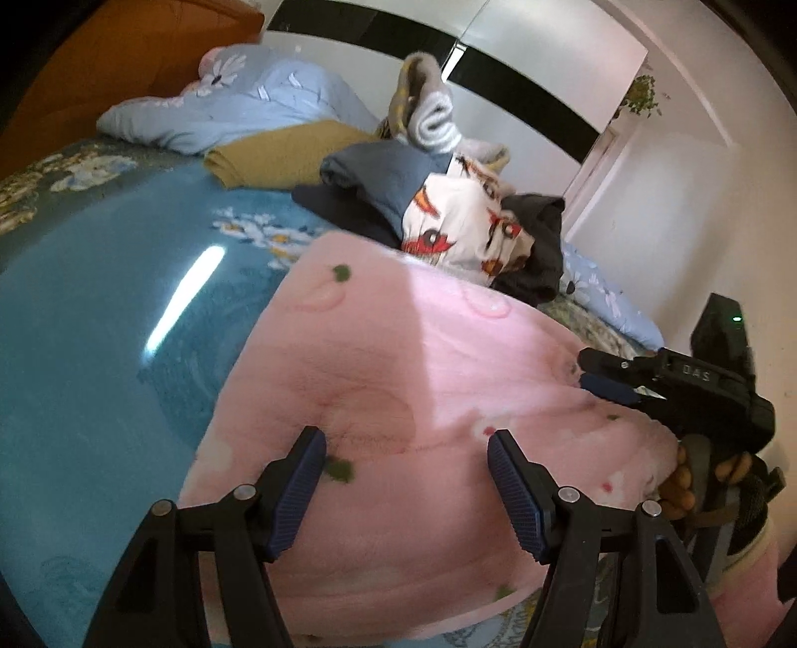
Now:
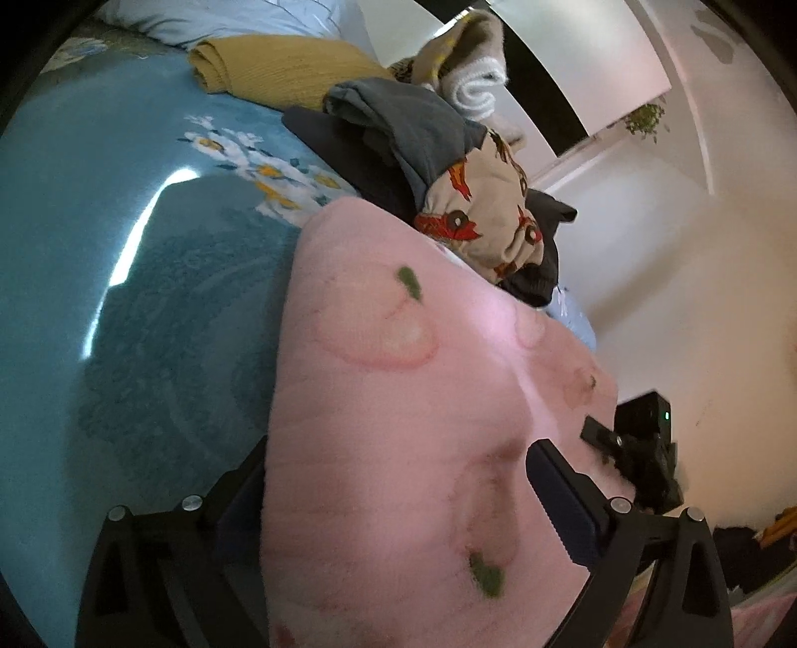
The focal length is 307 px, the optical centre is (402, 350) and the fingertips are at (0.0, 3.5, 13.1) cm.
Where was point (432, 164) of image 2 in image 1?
[400, 198]
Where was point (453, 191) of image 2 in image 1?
[422, 214]
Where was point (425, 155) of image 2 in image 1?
[392, 194]
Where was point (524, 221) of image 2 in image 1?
[498, 220]
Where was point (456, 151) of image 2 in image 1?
[419, 182]
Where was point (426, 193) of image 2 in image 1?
[402, 223]
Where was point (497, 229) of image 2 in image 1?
[467, 233]
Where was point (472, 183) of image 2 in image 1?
[437, 202]
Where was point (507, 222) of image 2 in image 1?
[475, 225]
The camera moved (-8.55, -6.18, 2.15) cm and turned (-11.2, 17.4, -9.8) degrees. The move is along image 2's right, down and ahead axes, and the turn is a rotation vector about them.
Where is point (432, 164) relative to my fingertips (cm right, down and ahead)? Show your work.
In image 1: (400, 198)
Lens distortion: noticeable, but triangulation still works here
Corrected for the turn = (400, 198) rotated by (11.2, -17.4, 9.8) degrees = (334, 99)
Disparity in x = 334 - 432 = -98 px
Pixels from centre = 334 - 402 = -68 px
Depth = (focal length × move right - pixels from centre × move ahead) / disparity = (307 × (-8.55) - (-68) × 2.15) / (-98) = (-2624.85 - (-146.2)) / (-98) = -2478.65 / (-98) = 25.3 cm
Right of the camera ≈ 2.8 cm
Down from the camera ≈ -17.8 cm
Offset = (right, down, depth) - fingertips = (2.8, -17.8, 25.3) - (0.0, 3.5, 13.1) = (2.8, -21.3, 12.2) cm
Would closing now pinch that exact spot? no
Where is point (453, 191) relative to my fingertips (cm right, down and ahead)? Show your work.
In image 1: (422, 214)
Lens distortion: noticeable, but triangulation still works here
Corrected for the turn = (422, 214) rotated by (11.2, -17.4, 9.8) degrees = (356, 129)
Disparity in x = 356 - 453 = -97 px
Pixels from centre = 356 - 402 = -46 px
Depth = (focal length × move right - pixels from centre × move ahead) / disparity = (307 × (-8.55) - (-46) × 2.15) / (-97) = (-2624.85 - (-98.9)) / (-97) = -2525.95 / (-97) = 26.0 cm
Right of the camera ≈ 4.8 cm
Down from the camera ≈ -15.1 cm
Offset = (right, down, depth) - fingertips = (4.8, -15.1, 26.0) - (0.0, 3.5, 13.1) = (4.8, -18.6, 12.9) cm
Would closing now pinch that exact spot? no
